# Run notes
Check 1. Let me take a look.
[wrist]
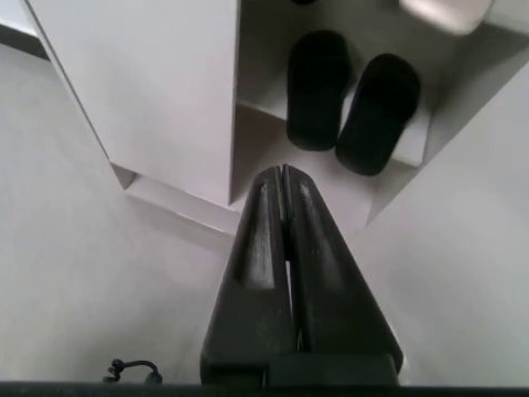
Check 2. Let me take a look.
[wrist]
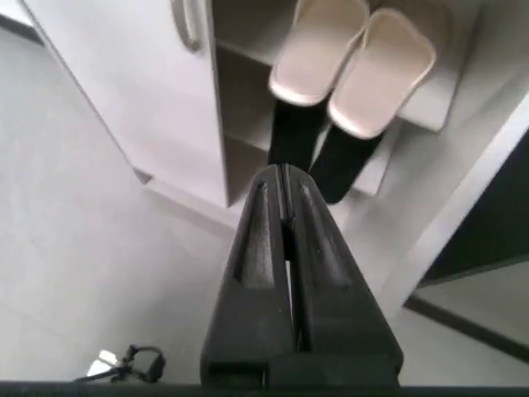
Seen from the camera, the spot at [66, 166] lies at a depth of 103.2 cm.
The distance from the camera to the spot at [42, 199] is 100.8 cm.
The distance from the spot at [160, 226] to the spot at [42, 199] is 35.1 cm.
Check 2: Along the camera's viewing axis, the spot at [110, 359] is 91.5 cm out.
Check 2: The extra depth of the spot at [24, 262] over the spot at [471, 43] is 53.5 cm.
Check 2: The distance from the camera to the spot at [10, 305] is 95.0 cm.
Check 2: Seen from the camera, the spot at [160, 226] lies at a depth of 100.1 cm.
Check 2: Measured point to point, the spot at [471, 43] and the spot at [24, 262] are 113.4 cm apart.
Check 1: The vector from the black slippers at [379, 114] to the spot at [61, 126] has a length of 83.4 cm.
